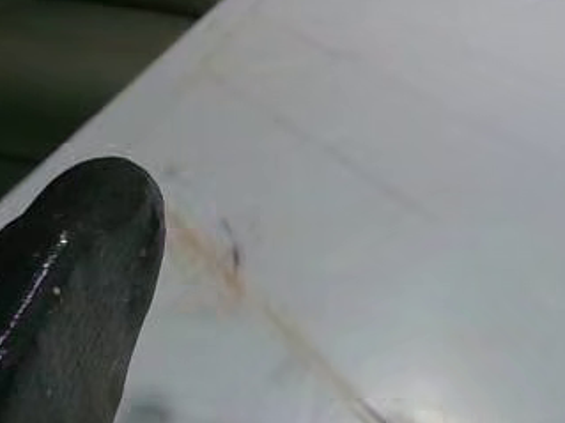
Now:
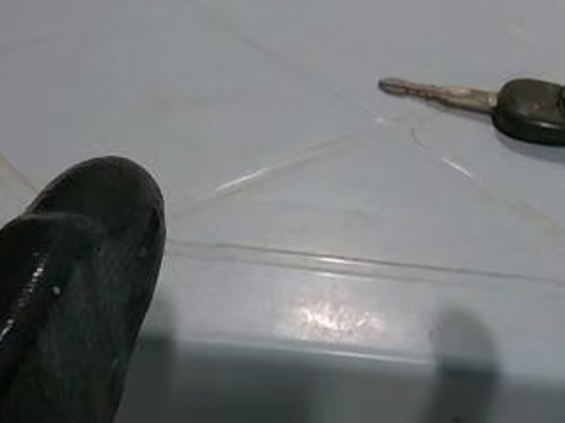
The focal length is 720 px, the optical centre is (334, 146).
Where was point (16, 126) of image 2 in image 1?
[352, 359]
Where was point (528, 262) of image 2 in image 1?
out of view
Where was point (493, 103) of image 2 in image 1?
out of view
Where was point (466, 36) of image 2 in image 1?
out of view
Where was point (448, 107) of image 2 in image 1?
out of view
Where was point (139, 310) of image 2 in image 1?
on the gripper
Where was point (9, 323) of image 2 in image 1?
on the gripper
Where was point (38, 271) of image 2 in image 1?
on the gripper
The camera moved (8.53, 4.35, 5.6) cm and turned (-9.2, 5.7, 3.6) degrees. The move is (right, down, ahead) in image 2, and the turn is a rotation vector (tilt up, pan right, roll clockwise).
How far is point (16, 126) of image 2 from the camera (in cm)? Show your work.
Same point in image 1: (352, 359)
Lens distortion: small
Corrected for the turn = (352, 359) rotated by (9.2, -5.7, -3.6) degrees = (290, 239)
Disparity in x = 290 - 16 = 274 px
Pixels from centre = 290 - 334 = -44 px
Depth = (focal length * move right - pixels from centre * move ahead) / disparity = (720 * 8.53 - (-44) * 5.6) / 274 = (6141.6 - (-246.4)) / 274 = 6388 / 274 = 23.3 cm
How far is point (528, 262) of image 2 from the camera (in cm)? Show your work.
Same point in image 1: out of view, so can't triangulate
Depth: about 21.2 cm
